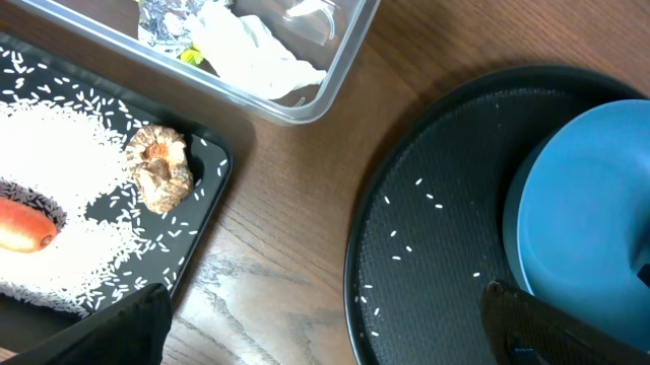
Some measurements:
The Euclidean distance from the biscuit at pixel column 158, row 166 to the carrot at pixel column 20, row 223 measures 10.1 centimeters.
